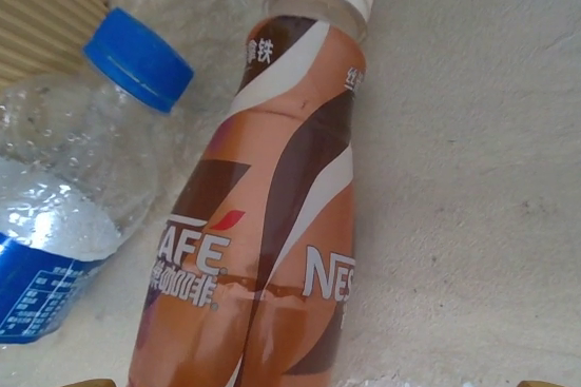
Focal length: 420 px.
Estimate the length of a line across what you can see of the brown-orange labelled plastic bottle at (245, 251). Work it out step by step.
Actual size ~ 5.3 cm
Opposite edges: (162, 232), (353, 276)
Apparent size = sqrt((353 - 162)**2 + (276 - 232)**2) = 196 px
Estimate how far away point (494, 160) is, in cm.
13.6
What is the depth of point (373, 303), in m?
0.148
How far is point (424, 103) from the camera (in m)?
0.141
